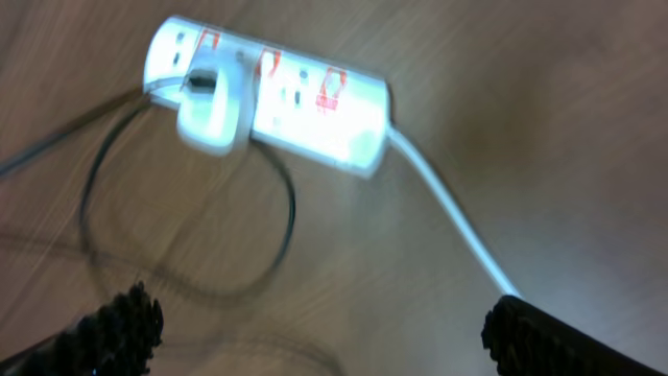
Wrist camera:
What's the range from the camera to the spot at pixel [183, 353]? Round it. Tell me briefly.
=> It's 37 cm away.
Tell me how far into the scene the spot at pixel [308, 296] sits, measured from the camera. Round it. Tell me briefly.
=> The camera is 32 cm from the spot at pixel [308, 296].
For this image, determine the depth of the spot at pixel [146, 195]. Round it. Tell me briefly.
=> Approximately 34 cm.
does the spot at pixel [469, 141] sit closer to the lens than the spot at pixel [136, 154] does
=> Yes
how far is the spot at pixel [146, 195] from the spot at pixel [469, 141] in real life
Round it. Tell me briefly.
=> ~30 cm
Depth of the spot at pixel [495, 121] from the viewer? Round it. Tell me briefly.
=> About 25 cm.
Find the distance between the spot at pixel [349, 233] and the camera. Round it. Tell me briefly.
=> The camera is 29 cm from the spot at pixel [349, 233].
